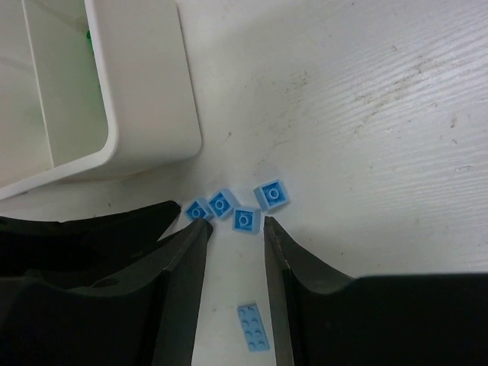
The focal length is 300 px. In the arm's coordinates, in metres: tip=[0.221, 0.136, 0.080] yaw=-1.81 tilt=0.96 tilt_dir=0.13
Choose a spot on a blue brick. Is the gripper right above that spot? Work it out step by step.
Blue brick: at (271, 194)
Spot straight below the gripper: (277, 213)
Gap right in the image ≈ -0.001 m
Gap up in the image ≈ 0.013 m
Image right, in the arm's axes = (cos(yaw), sin(yaw)) = (cos(-1.81), sin(-1.81)) = (-0.237, -0.972)
Image up, in the arm's axes = (-sin(yaw), cos(yaw)) = (0.972, -0.237)
Move = gap right * image right + gap up * image up = -0.001 * (-0.237, -0.972) + 0.013 * (0.972, -0.237) = (0.013, -0.002) m
New position = tip + move = (0.221, 0.136) + (0.013, -0.002) = (0.234, 0.134) m
Distance to move = sqrt(0.013^2 + (-0.002)^2) = 0.013 m
Lined up (within 0.02 m)? 0.013 < 0.02, so yes
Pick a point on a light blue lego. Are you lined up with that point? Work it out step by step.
Light blue lego: at (248, 313)
Spot straight below the gripper: (277, 213)
Gap right in the image ≈ -0.024 m
Gap up in the image ≈ -0.071 m
Image right, in the arm's axes = (cos(yaw), sin(yaw)) = (cos(-1.81), sin(-1.81)) = (-0.237, -0.972)
Image up, in the arm's axes = (-sin(yaw), cos(yaw)) = (0.972, -0.237)
Move = gap right * image right + gap up * image up = -0.024 * (-0.237, -0.972) + (-0.071) * (0.972, -0.237) = (-0.063, 0.040) m
New position = tip + move = (0.221, 0.136) + (-0.063, 0.040) = (0.158, 0.176) m
Distance to move = sqrt((-0.063)^2 + 0.040^2) = 0.075 m
Lined up (within 0.02 m)? 0.075 >= 0.02, so no
